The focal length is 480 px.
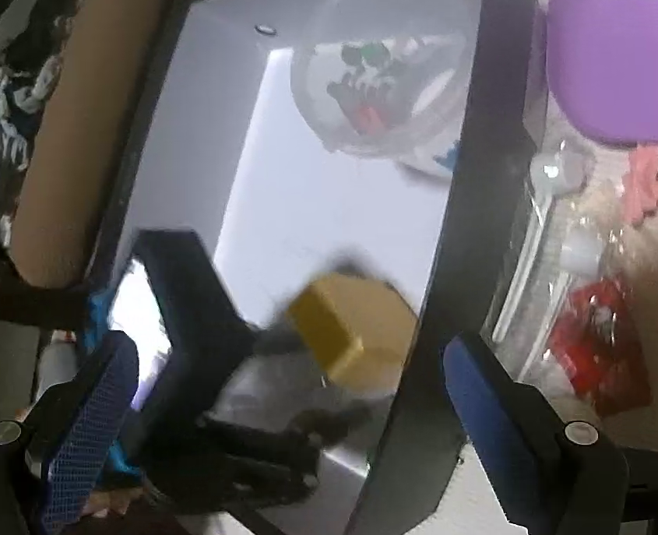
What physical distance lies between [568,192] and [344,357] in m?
0.146

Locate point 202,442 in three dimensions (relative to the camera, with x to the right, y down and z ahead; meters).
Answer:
(-0.056, 0.081, 0.203)

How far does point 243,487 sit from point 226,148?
30.1 centimetres

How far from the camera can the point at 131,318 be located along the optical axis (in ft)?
0.538

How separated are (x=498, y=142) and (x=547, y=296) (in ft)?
0.298

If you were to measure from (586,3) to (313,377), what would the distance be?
31.8cm

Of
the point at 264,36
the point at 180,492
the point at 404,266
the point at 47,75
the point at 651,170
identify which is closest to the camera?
the point at 180,492

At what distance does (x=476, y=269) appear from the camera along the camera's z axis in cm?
21.2

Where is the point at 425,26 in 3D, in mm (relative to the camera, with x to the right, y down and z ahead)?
(50, -117, 213)

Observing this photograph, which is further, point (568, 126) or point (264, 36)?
point (264, 36)

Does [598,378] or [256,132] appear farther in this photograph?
[256,132]

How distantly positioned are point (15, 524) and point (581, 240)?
0.817ft

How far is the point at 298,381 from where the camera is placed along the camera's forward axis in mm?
353

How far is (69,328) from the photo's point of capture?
846 mm

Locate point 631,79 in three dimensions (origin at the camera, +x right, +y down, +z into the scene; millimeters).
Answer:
(183, -103, 227)

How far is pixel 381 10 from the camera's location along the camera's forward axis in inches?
8.91

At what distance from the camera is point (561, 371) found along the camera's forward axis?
0.244 metres

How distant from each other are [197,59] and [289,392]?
10.98 inches

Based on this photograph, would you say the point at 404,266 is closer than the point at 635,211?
No

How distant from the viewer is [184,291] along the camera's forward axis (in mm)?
162

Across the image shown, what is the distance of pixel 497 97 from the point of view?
19.6 cm

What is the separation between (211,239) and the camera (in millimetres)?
426

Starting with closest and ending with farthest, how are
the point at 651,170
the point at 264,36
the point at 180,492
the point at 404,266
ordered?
the point at 180,492
the point at 651,170
the point at 404,266
the point at 264,36
